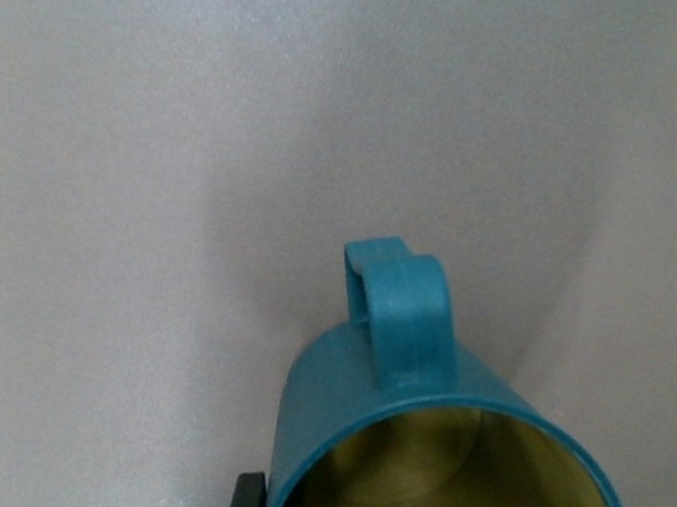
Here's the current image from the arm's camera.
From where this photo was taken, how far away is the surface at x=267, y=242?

7.9 inches

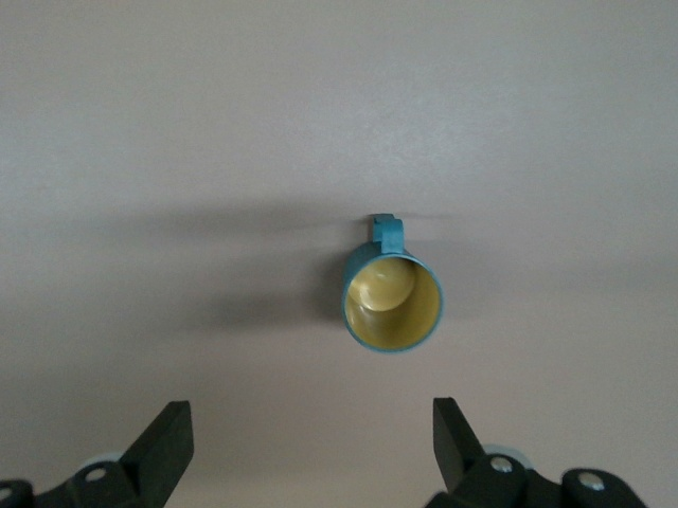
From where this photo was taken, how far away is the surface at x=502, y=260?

16.4 inches

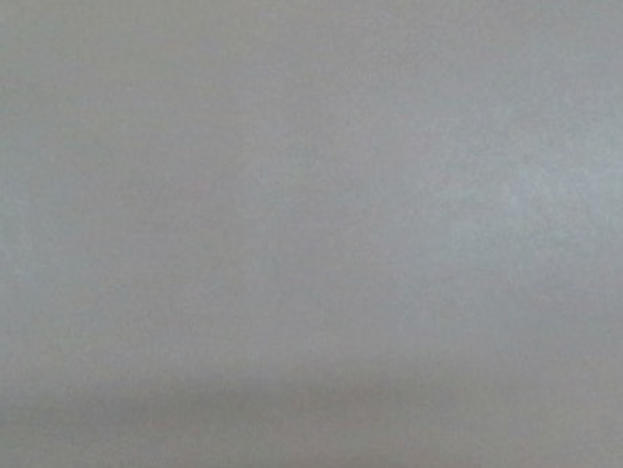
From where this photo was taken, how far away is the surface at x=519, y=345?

23.6 inches

